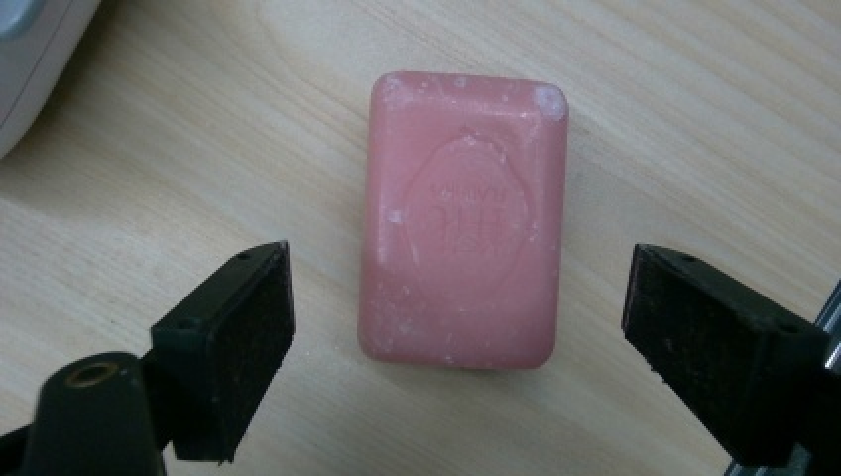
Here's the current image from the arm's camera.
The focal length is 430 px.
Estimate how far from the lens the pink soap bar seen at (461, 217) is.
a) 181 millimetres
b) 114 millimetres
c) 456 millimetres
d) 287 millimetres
b
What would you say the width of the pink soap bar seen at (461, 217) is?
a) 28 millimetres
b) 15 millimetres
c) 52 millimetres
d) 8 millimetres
c
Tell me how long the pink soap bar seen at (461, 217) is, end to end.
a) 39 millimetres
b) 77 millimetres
b
